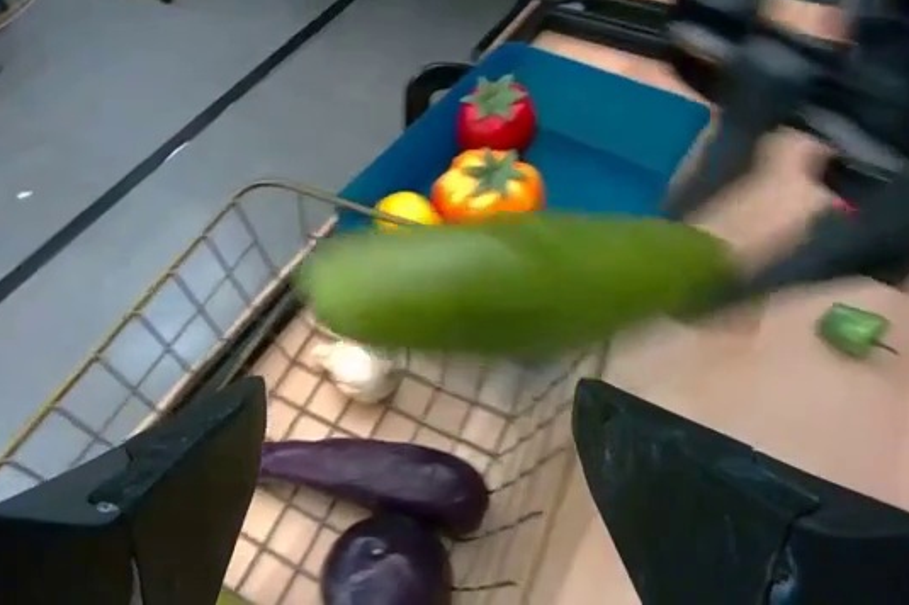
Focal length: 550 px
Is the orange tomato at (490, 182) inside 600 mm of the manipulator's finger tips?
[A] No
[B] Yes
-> [B]
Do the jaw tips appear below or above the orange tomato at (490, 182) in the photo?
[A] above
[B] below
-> [B]
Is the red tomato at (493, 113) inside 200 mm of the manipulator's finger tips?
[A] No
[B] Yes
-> [A]
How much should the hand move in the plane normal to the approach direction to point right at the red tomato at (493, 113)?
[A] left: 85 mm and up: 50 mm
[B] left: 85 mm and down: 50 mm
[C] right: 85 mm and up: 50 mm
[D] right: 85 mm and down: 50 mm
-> [C]
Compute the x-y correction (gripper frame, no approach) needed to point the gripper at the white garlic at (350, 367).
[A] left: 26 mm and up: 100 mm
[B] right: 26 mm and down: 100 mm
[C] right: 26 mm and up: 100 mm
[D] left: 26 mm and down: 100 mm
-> [D]
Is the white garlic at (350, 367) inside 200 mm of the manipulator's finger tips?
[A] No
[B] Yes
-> [A]
